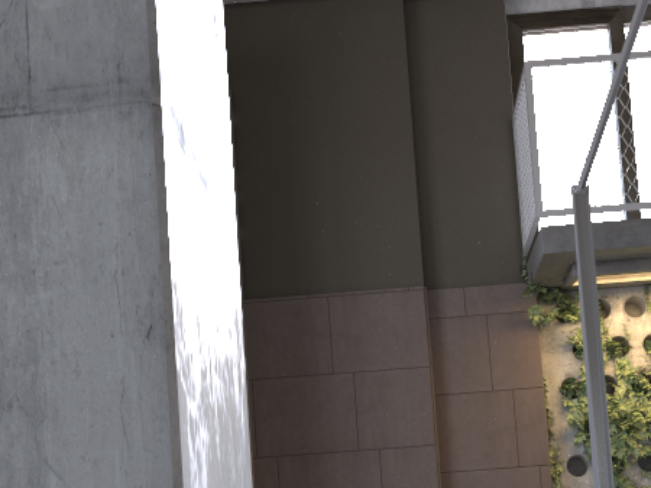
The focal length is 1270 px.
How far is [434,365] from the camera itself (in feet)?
26.8

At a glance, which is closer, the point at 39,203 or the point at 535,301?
the point at 39,203

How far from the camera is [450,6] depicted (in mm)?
8837

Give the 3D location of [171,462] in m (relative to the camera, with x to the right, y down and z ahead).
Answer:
(-0.13, 0.18, 1.03)

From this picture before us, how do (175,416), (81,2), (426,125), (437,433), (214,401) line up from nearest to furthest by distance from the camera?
(175,416), (81,2), (214,401), (437,433), (426,125)

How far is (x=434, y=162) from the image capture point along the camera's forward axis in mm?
8557

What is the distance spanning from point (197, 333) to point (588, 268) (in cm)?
398

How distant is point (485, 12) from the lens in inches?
347

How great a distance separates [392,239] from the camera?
8309 mm

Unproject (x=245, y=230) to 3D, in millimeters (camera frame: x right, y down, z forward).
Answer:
(-519, -76, 8382)

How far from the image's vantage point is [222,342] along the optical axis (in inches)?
53.5

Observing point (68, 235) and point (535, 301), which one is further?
point (535, 301)

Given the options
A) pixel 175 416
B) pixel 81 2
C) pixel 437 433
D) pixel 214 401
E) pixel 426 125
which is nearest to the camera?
pixel 175 416

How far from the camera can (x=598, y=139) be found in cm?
487

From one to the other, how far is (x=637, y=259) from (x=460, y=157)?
1468 millimetres

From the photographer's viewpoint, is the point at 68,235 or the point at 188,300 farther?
the point at 188,300

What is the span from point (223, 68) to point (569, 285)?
263 inches

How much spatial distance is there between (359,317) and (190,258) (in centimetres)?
700

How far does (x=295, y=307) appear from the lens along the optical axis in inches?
323

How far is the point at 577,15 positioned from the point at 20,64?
8.11 m

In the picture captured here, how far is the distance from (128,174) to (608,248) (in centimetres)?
659

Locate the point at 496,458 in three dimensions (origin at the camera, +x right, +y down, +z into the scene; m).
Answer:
(1.10, 1.35, 7.99)

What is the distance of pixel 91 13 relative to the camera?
3.73 ft
